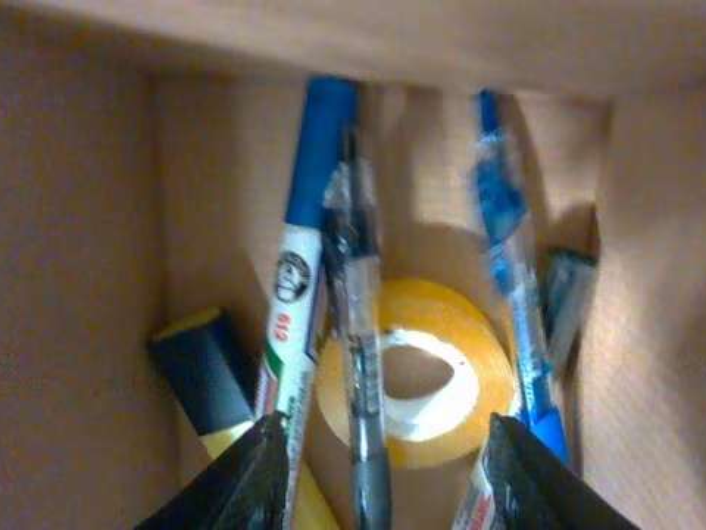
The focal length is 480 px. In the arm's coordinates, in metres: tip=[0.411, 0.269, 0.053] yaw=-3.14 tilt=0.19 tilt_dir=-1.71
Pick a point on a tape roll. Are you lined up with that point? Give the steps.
Tape roll: at (430, 321)
Where the gripper would land: (387, 362)
Error right in the picture ≈ 0.012 m
Error up in the picture ≈ 0.008 m
Picture right, in the arm's axes = (cos(yaw), sin(yaw)) = (cos(-3.14), sin(-3.14)) = (-1.000, -0.002)
Picture up, in the arm's axes = (-sin(yaw), cos(yaw)) = (0.002, -1.000)
Move = error right · picture right + error up · picture up = 0.012 · (-1.000, -0.002) + 0.008 · (0.002, -1.000) = (-0.012, -0.008) m
Goal = tip + move = (0.411, 0.269) + (-0.012, -0.008) = (0.399, 0.261) m
Length of the move = √((-0.012)² + (-0.008)²) = 0.014 m
Lined up (within 0.02 m)? 0.014 < 0.02, so yes
